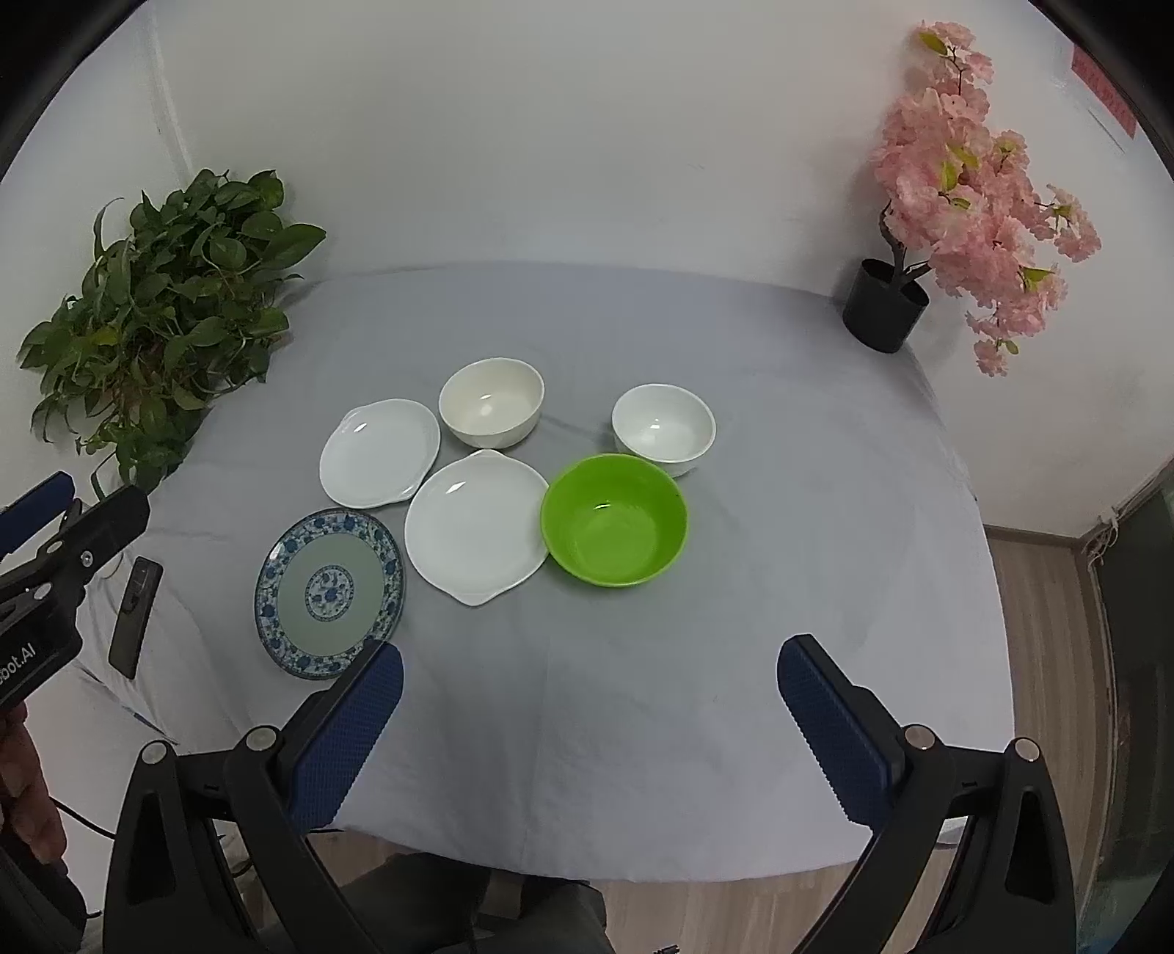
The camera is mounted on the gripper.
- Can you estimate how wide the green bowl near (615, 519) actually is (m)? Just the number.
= 0.131
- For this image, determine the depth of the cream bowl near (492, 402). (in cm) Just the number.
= 50.9
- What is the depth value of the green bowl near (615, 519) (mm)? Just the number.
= 433
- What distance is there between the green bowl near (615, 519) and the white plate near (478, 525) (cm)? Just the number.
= 13.2
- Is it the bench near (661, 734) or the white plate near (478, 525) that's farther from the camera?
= white plate
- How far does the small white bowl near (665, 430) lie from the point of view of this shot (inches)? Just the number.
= 19.2
